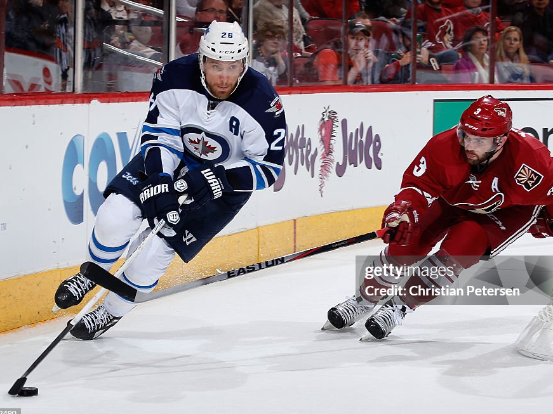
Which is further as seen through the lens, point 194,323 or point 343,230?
point 343,230

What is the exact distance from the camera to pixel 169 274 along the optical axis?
968cm

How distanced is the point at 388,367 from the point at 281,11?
5.29 metres

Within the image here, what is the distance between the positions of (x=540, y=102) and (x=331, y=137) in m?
2.75

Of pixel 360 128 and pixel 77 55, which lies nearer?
pixel 77 55

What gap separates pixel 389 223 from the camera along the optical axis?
282 inches

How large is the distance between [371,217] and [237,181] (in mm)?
5637

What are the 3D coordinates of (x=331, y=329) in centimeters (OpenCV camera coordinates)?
(23, 50, 803)

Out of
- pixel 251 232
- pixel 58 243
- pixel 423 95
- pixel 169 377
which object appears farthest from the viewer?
pixel 423 95

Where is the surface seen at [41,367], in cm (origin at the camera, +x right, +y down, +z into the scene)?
(-79, 54, 663)

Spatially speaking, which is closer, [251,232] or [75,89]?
[75,89]

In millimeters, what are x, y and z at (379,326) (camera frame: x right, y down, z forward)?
(401, 465, 7587)

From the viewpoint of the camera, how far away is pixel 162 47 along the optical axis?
33.5ft

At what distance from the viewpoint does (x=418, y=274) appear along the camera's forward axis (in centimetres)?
753

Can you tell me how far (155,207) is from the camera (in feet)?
22.6

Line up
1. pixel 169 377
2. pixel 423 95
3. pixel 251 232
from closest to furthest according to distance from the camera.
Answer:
pixel 169 377 < pixel 251 232 < pixel 423 95

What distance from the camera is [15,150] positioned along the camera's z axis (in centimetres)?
767

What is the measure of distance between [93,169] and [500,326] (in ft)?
6.22

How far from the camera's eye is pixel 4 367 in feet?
21.7

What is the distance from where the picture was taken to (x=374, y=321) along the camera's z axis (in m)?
7.60

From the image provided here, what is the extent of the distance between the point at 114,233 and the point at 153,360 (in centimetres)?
48

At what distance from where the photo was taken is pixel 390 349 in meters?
7.45

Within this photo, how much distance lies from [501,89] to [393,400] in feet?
26.5
